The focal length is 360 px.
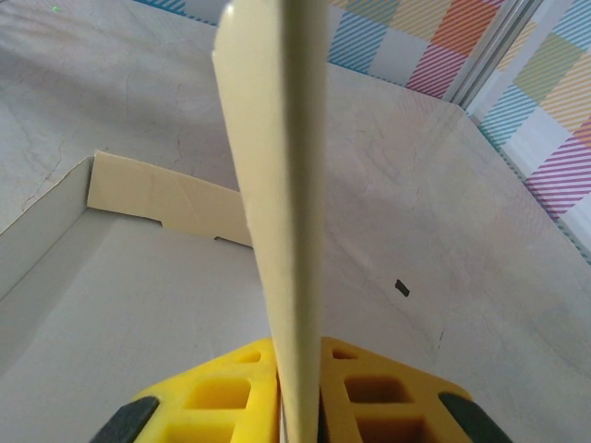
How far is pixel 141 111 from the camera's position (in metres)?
0.349

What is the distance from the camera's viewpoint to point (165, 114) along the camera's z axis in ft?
1.178

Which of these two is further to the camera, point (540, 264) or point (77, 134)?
point (540, 264)

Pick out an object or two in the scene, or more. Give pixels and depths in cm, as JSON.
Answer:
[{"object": "upright panel", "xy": [286, 185], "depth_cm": 4.4}]

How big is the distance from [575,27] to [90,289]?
718 millimetres

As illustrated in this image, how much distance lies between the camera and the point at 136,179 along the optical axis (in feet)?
0.776

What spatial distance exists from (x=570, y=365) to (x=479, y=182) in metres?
0.257

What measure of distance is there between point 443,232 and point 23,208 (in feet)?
1.172

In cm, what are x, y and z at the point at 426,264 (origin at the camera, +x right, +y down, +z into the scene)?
(12.1, 3.7, 32.4)

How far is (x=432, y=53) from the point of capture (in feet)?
2.242

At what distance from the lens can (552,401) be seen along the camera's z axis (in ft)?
0.851

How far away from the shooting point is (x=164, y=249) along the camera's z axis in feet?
0.805

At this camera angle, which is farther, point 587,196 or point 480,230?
point 587,196

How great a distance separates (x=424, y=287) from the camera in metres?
0.301

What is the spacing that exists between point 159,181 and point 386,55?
23.36 inches

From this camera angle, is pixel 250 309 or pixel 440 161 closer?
pixel 250 309

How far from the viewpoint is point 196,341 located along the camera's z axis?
0.208 m

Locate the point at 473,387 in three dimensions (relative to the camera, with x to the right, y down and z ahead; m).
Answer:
(0.125, 0.113, 0.247)
